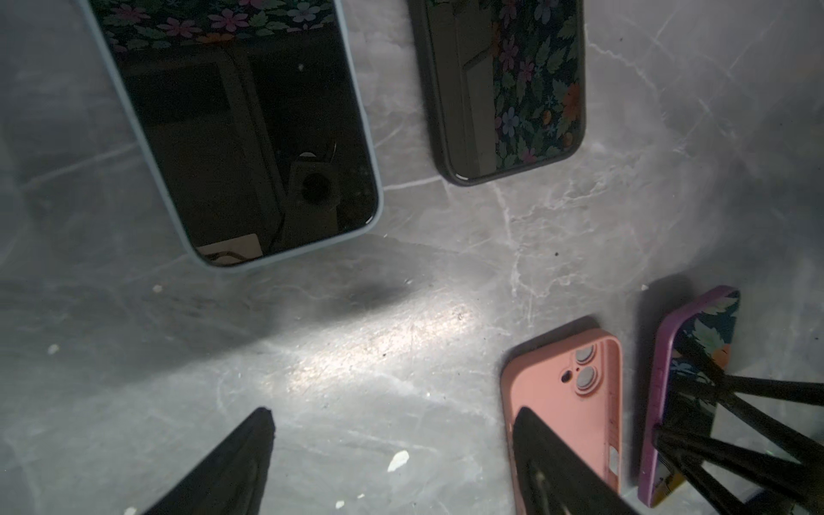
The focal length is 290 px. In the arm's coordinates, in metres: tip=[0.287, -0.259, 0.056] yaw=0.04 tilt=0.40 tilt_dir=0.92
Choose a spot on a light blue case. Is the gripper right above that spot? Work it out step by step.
Light blue case: pixel (350, 234)
Spot straight below the gripper: (367, 358)
Offset right in the image ~ -0.009 m
Offset up in the image ~ 0.056 m
Image right, in the arm's axes = (cos(yaw), sin(yaw)) = (cos(0.04), sin(0.04)) = (0.999, 0.040)
Image up, in the arm's axes = (-sin(yaw), cos(yaw)) = (-0.040, 0.999)
Move = offset right * image right + offset up * image up = -0.009 * (0.999, 0.040) + 0.056 * (-0.040, 0.999) = (-0.011, 0.056) m
New position = tip + move = (0.287, -0.259) + (-0.011, 0.056) = (0.276, -0.203) m
Length of the move = sqrt((-0.011)**2 + 0.056**2) = 0.057 m
Lined up (within 0.02 m)? 0.057 >= 0.02, so no
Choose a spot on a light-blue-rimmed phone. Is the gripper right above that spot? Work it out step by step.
Light-blue-rimmed phone: pixel (233, 76)
Spot straight below the gripper: (367, 358)
Offset right in the image ~ -0.047 m
Offset up in the image ~ 0.108 m
Image right, in the arm's axes = (cos(yaw), sin(yaw)) = (cos(0.04), sin(0.04)) = (0.999, 0.040)
Image up, in the arm's axes = (-sin(yaw), cos(yaw)) = (-0.040, 0.999)
Move = offset right * image right + offset up * image up = -0.047 * (0.999, 0.040) + 0.108 * (-0.040, 0.999) = (-0.051, 0.106) m
New position = tip + move = (0.287, -0.259) + (-0.051, 0.106) = (0.236, -0.153) m
Length of the move = sqrt((-0.051)**2 + 0.106**2) = 0.118 m
Lined up (within 0.02 m)? 0.118 >= 0.02, so no
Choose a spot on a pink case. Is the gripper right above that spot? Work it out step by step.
Pink case: pixel (582, 413)
Spot straight below the gripper: (367, 358)
Offset right in the image ~ 0.139 m
Offset up in the image ~ -0.056 m
Image right, in the arm's axes = (cos(yaw), sin(yaw)) = (cos(0.04), sin(0.04)) = (0.999, 0.040)
Image up, in the arm's axes = (-sin(yaw), cos(yaw)) = (-0.040, 0.999)
Move = offset right * image right + offset up * image up = 0.139 * (0.999, 0.040) + (-0.056) * (-0.040, 0.999) = (0.141, -0.050) m
New position = tip + move = (0.287, -0.259) + (0.141, -0.050) = (0.428, -0.309) m
Length of the move = sqrt(0.141**2 + (-0.050)**2) = 0.150 m
Lined up (within 0.02 m)? 0.150 >= 0.02, so no
